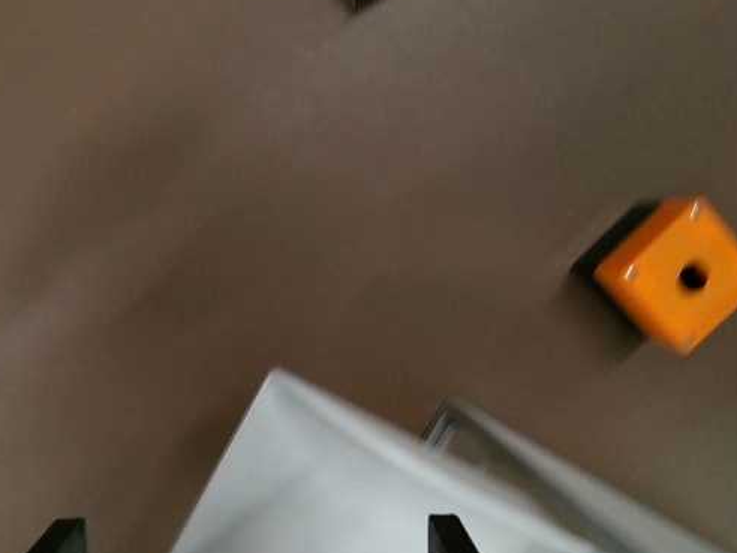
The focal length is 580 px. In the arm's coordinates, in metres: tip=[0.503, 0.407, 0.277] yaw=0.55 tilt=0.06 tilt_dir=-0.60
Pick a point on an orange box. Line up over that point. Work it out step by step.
Orange box: at (679, 273)
Where the gripper would land: (264, 384)
Error right in the picture ≈ 0.279 m
Error up in the picture ≈ 0.044 m
Picture right, in the arm's axes = (cos(yaw), sin(yaw)) = (cos(0.55), sin(0.55)) = (0.853, 0.523)
Picture up, in the arm's axes = (-sin(yaw), cos(yaw)) = (-0.523, 0.853)
Move = error right × picture right + error up × picture up = 0.279 × (0.853, 0.523) + 0.044 × (-0.523, 0.853) = (0.215, 0.183) m
Goal = tip + move = (0.503, 0.407) + (0.215, 0.183) = (0.718, 0.590) m
Distance to move = √(0.215² + 0.183²) = 0.282 m
Already lined up (within 0.02 m)? 0.282 ≥ 0.02, so no
